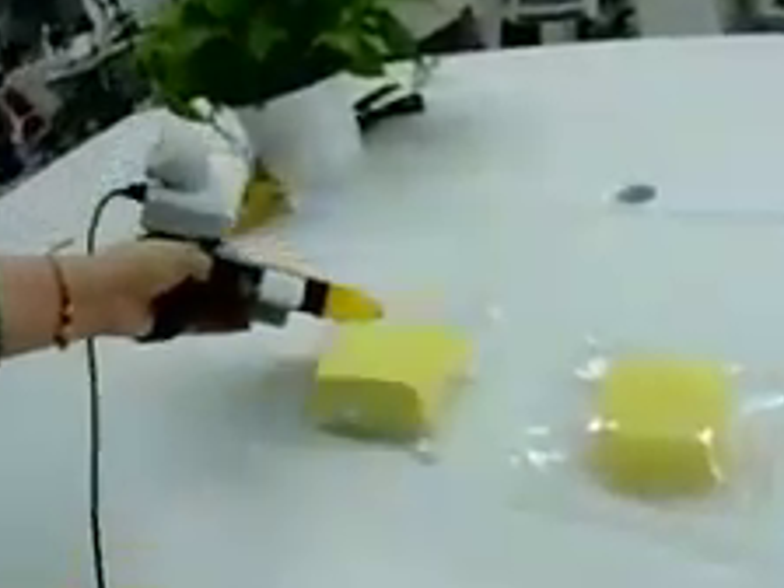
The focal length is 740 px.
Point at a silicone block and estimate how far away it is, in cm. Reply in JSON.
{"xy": [386, 376], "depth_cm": 46.2}
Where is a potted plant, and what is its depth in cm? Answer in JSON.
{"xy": [285, 22], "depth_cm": 78.2}
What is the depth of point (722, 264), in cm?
55.5
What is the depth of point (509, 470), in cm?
42.9
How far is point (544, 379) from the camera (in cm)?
49.1
